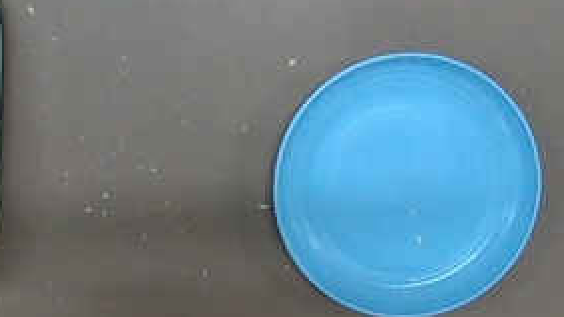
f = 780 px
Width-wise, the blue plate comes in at 198 mm.
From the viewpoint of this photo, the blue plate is 588 mm away.
